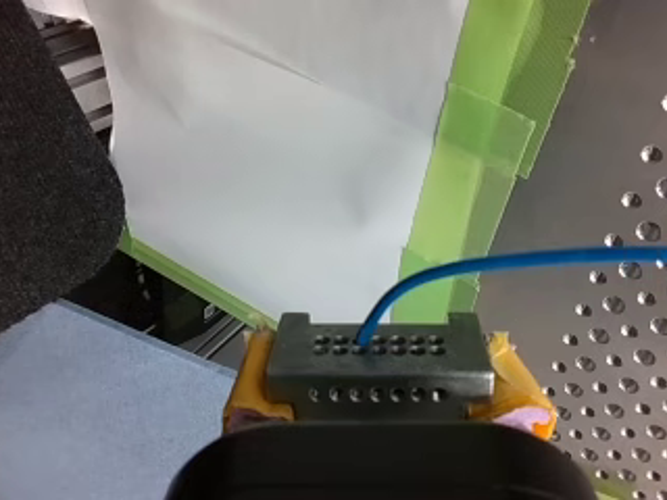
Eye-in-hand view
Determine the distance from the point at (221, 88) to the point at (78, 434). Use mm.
367
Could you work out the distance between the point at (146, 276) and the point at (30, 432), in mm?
318
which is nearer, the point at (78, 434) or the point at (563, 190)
point at (563, 190)
